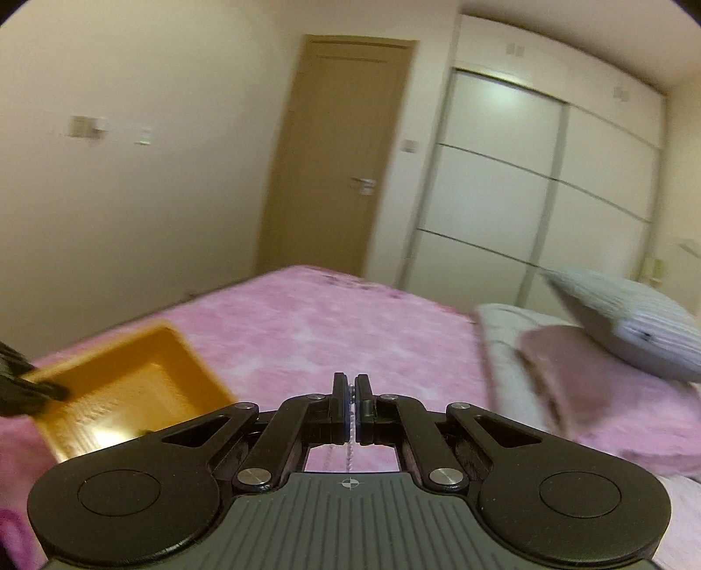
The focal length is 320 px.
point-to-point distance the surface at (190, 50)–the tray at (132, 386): 1.68 m
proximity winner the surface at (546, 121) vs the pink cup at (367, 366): can't see any pink cup
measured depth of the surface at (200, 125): 1.47 m
